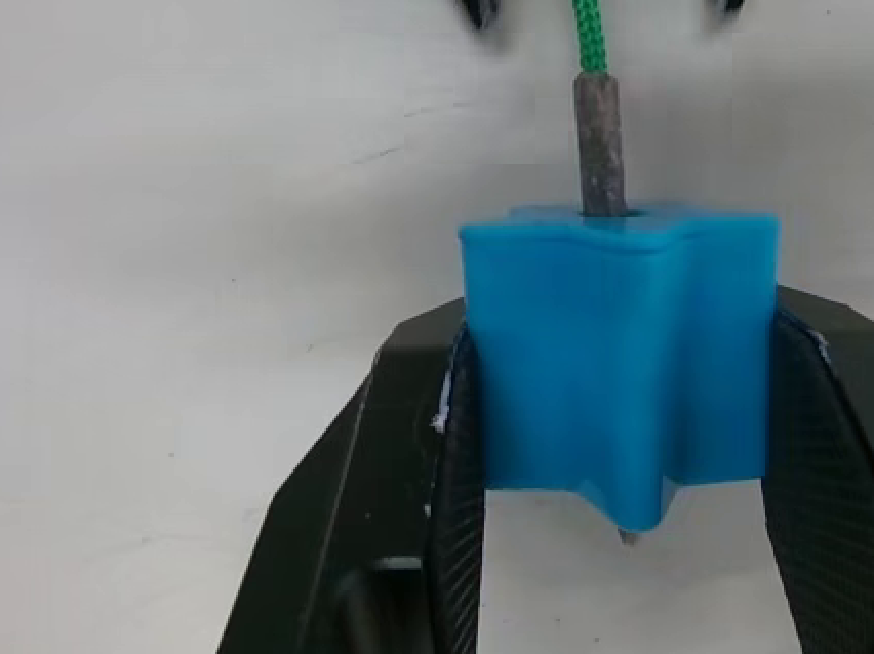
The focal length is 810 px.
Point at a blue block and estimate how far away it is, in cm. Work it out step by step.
Location: (620, 329)
Opposite edges: (481, 369), (768, 369)
Size in pixels = 768 - 481 = 287 px
Real size ≈ 2.9 cm
Distance = focal length × real size / size in pixels = 810 × 2.9 / 287 = 8.2 cm
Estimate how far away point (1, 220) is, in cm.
10.0
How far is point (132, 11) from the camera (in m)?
0.100
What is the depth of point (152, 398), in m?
0.100
